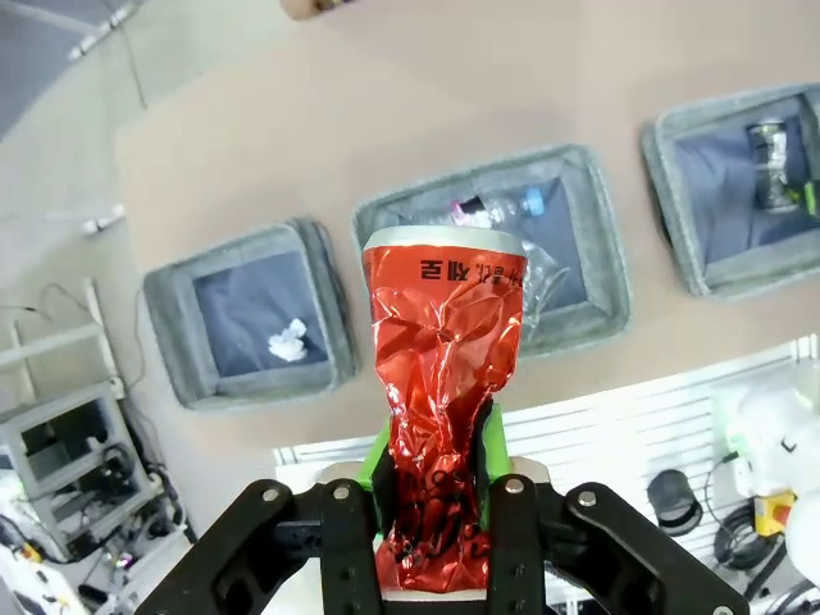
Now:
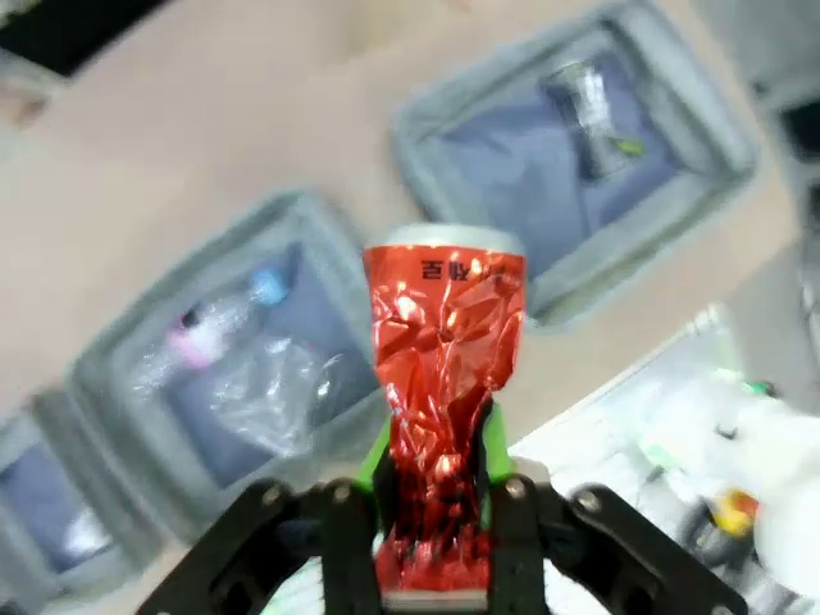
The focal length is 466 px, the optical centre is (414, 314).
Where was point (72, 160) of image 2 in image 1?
[380, 54]
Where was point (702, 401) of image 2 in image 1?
[784, 408]
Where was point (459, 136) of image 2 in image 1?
[685, 145]
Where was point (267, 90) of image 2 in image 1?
[559, 62]
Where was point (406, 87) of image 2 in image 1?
[658, 98]
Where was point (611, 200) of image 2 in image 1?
[770, 228]
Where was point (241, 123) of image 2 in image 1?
[535, 79]
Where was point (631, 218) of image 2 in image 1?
[779, 245]
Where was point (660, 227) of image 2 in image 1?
[797, 259]
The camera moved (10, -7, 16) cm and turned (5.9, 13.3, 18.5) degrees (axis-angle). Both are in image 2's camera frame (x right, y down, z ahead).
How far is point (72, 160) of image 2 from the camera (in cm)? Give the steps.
Match in image 1: (380, 54)
Lens distortion: too large to triangulate
Depth by eye ≈ 38.9 cm
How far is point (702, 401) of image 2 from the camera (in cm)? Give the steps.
Match in image 1: (784, 408)
Lens distortion: too large to triangulate
Depth by eye ≈ 50.7 cm
